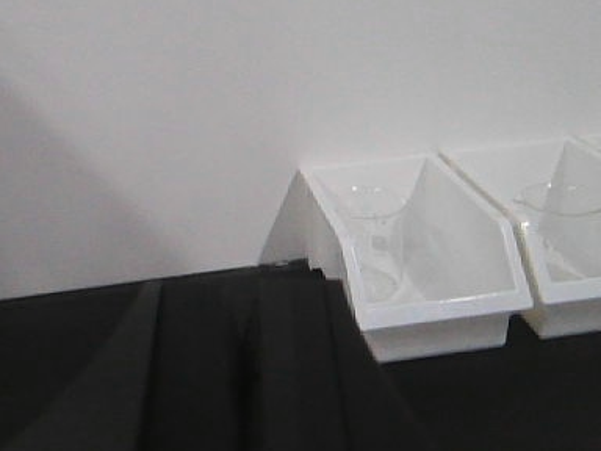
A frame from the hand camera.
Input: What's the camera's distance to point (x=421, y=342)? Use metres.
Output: 0.703 m
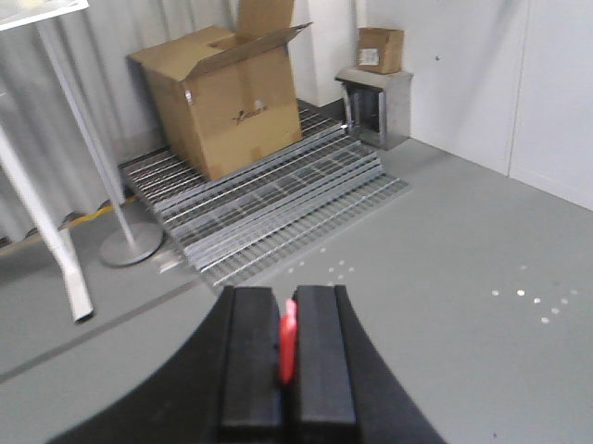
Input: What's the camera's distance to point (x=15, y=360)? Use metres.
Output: 1.535 m
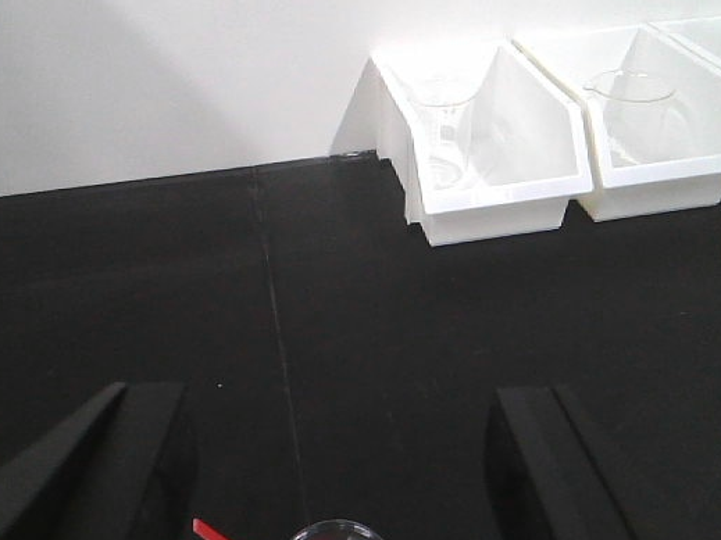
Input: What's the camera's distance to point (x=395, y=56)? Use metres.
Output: 0.736 m
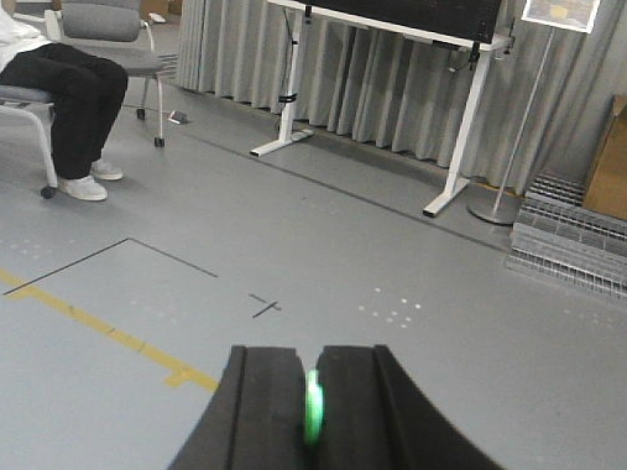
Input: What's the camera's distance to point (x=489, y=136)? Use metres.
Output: 3.479 m
